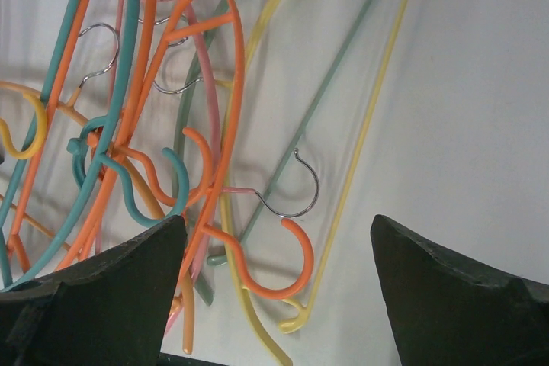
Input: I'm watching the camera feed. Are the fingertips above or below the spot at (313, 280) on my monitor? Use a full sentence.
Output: The fingertips appear above the spot at (313, 280) in the image.
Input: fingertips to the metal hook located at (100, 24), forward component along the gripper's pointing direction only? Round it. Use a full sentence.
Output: To be level with the metal hook located at (100, 24), the gripper must still advance 23 centimetres.
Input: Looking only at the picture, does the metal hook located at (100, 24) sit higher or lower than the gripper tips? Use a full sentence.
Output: In the picture, the metal hook located at (100, 24) appears higher than the gripper tips.
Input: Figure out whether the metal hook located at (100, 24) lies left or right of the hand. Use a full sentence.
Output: Relative to my fingers, the metal hook located at (100, 24) is on my left.
